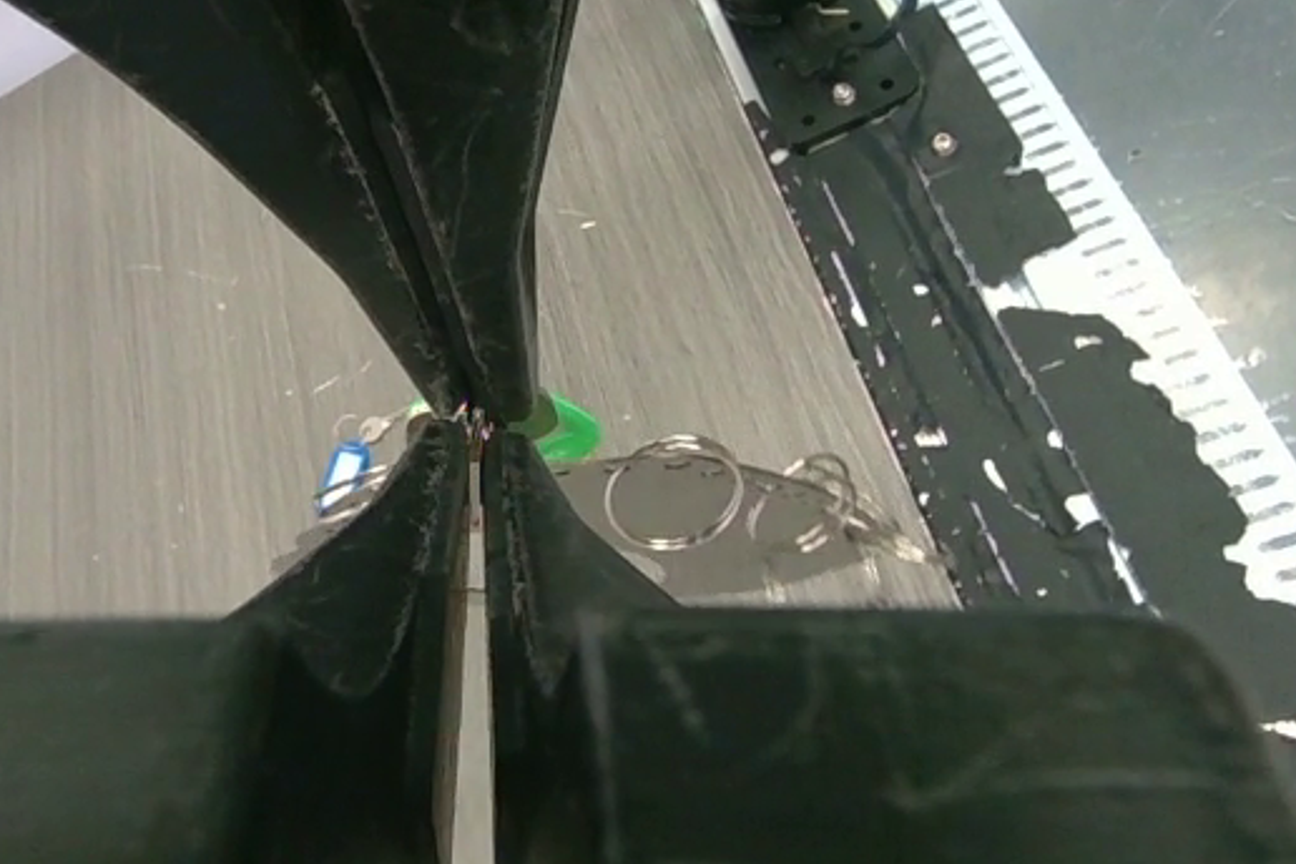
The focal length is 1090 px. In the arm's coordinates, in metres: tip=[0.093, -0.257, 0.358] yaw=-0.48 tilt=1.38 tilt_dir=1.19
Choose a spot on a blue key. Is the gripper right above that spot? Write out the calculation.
Blue key: at (345, 470)
Going straight down, the gripper lands at: (883, 724)
Error right in the image: about -0.252 m
Error up in the image: about 0.143 m
Image right, in the arm's axes = (cos(yaw), sin(yaw)) = (cos(-0.48), sin(-0.48)) = (0.887, -0.462)
Image up, in the arm's axes = (-sin(yaw), cos(yaw)) = (0.462, 0.887)
Move = error right * image right + error up * image up = -0.252 * (0.887, -0.462) + 0.143 * (0.462, 0.887) = (-0.157, 0.243) m
New position = tip + move = (0.093, -0.257) + (-0.157, 0.243) = (-0.064, -0.014) m
Distance to move = sqrt((-0.157)^2 + 0.243^2) = 0.289 m
Lined up (within 0.02 m)? 0.289 >= 0.02, so no
